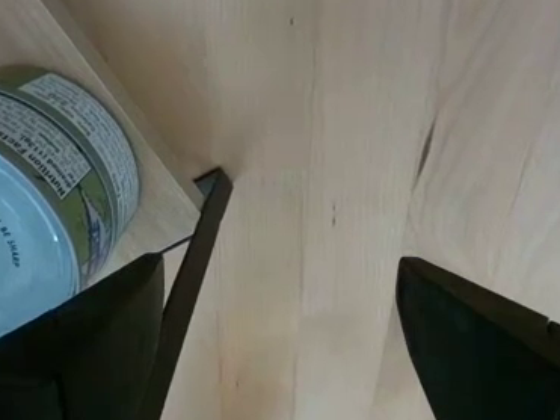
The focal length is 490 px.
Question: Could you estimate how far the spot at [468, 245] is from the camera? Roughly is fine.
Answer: Estimated at 25 cm.

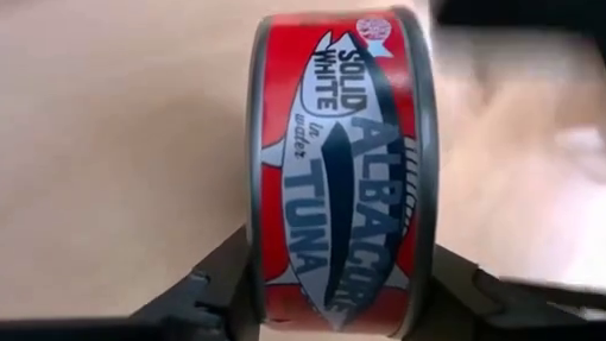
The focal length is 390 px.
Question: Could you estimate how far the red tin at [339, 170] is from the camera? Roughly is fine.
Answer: Estimated at 7 cm.

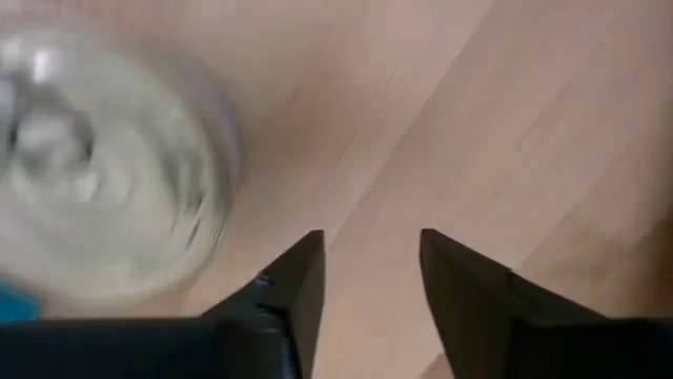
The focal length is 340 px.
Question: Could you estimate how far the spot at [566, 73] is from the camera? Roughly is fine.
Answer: Estimated at 14 cm.

